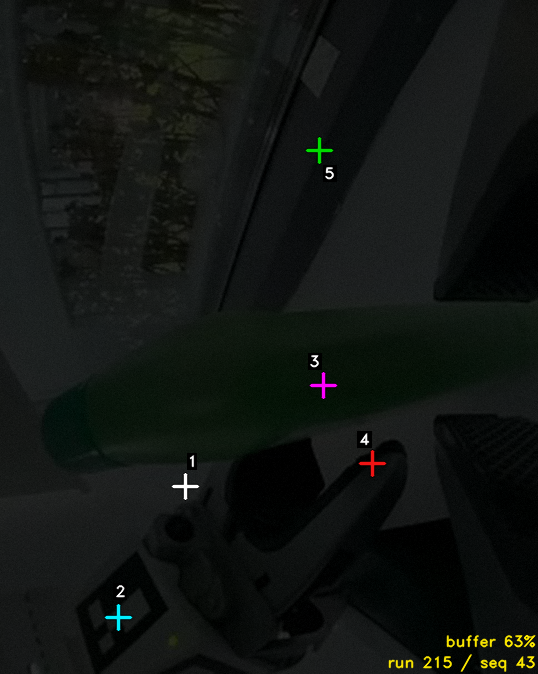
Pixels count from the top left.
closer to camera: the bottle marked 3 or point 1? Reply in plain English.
The bottle marked 3 is closest.
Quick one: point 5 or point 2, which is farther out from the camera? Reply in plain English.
Point 5, I'd say.
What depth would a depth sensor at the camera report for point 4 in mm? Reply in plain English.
I'd say 146mm.
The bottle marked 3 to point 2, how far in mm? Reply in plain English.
roughly 157mm
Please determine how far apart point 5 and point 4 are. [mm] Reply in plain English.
It comes to 236mm.
